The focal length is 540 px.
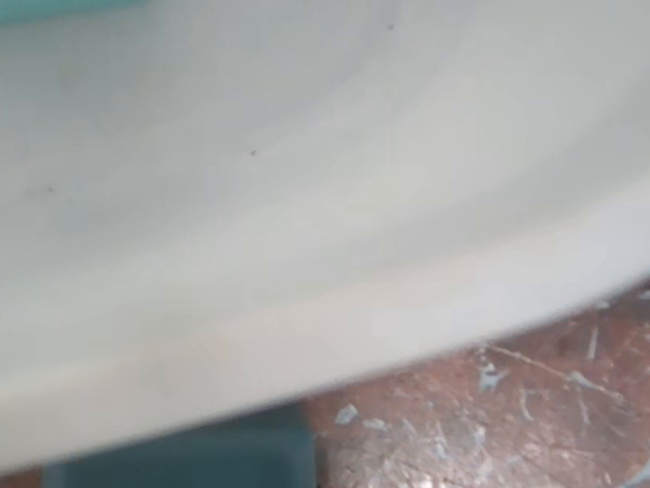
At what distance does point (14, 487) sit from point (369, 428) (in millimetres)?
70

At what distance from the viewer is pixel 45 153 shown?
87mm

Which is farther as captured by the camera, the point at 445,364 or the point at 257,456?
the point at 445,364

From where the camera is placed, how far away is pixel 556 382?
115 millimetres

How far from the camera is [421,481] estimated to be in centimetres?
11.1

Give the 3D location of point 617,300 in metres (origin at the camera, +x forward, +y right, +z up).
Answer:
(0.116, 0.051, -0.010)

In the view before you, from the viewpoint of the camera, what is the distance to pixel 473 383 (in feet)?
0.37

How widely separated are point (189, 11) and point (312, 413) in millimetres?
71

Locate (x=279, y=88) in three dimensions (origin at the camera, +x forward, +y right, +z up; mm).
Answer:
(94, -8, 24)

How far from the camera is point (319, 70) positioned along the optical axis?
0.312 feet

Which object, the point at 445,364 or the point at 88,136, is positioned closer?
the point at 88,136

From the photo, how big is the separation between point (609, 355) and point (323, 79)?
7.2 centimetres

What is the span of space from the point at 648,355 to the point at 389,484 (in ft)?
0.17

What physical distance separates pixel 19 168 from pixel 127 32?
0.03 meters

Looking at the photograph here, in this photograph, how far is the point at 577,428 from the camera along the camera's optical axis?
117 mm

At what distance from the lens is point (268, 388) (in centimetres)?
3.6

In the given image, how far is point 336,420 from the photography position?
10.7 centimetres

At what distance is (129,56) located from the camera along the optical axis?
0.09 m

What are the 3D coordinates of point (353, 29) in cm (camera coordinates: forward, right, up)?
(9.6, 0.3, 3.3)
